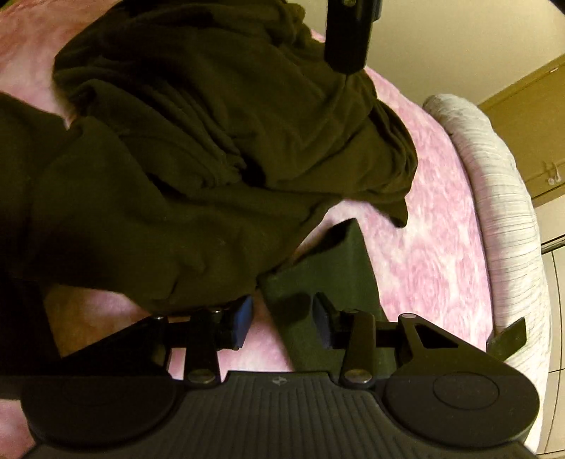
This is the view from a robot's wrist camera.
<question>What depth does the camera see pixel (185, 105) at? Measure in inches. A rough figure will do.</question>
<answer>5 in</answer>
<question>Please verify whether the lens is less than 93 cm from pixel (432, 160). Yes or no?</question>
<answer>Yes</answer>
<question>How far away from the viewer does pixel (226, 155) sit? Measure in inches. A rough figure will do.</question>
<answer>5 in</answer>
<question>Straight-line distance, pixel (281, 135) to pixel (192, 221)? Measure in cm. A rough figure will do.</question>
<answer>7 cm</answer>
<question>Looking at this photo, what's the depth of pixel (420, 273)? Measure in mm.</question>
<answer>292 mm</answer>
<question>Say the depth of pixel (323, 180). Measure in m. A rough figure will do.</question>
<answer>0.18 m</answer>
